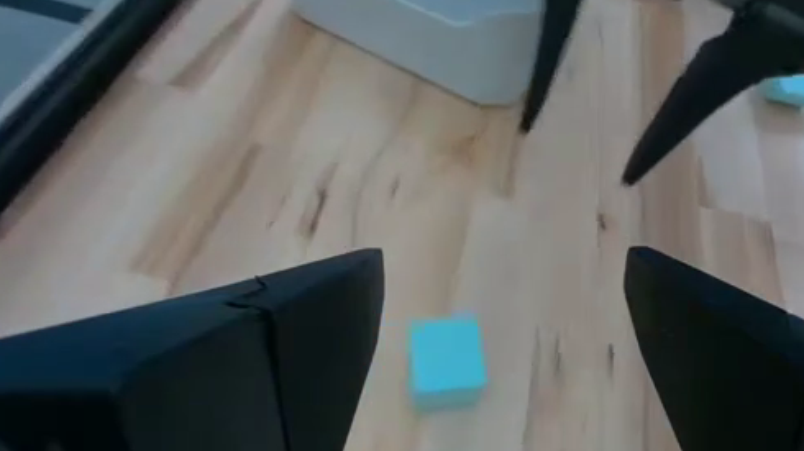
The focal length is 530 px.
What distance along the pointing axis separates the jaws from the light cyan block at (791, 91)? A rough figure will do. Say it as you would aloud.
two hundred seventy millimetres
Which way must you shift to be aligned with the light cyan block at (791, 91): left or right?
right
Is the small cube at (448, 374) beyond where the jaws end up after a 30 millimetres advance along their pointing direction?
yes
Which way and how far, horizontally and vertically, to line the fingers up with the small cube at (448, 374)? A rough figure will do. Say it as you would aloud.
left: fourteen millimetres and down: ninety-one millimetres
